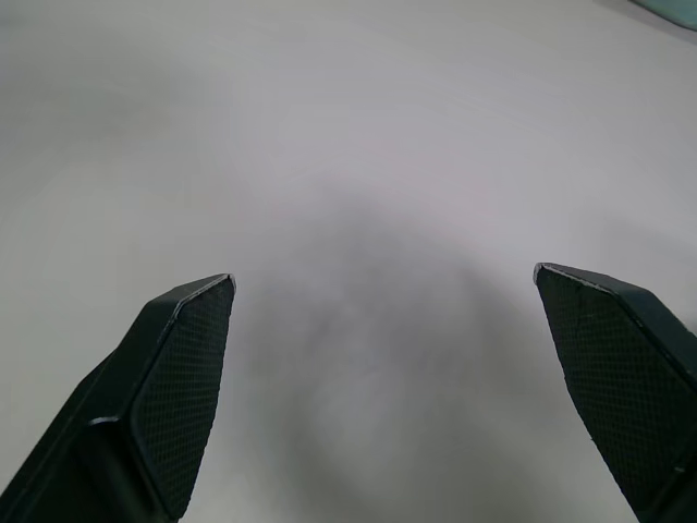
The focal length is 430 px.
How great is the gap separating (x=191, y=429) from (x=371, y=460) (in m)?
0.065

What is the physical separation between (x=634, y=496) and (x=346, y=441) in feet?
0.245

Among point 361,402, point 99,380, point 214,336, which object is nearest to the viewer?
point 99,380

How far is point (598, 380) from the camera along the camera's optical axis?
77 millimetres

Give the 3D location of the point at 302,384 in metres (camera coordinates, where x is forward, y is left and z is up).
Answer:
(0.135, 0.013, -0.039)

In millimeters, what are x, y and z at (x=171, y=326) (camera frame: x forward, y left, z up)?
(69, 28, -11)

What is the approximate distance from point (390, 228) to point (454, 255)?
2.8 cm

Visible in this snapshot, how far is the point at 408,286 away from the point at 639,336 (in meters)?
0.099

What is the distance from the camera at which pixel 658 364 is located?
0.062 m

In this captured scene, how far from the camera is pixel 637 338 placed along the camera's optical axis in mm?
66

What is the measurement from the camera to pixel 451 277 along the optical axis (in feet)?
0.542

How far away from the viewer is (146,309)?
0.073 m

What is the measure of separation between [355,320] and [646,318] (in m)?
0.097

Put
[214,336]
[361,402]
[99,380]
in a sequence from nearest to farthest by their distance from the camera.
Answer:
[99,380]
[214,336]
[361,402]

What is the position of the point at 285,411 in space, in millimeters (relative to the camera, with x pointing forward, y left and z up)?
(128, 17, -45)

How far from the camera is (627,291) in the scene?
0.073 meters

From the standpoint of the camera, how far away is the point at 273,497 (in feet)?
0.357

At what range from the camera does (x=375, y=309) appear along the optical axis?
0.512ft

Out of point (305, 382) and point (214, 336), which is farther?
point (305, 382)

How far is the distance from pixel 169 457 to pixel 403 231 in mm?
132

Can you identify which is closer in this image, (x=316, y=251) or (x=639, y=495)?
(x=639, y=495)

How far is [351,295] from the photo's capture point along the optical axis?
159 mm
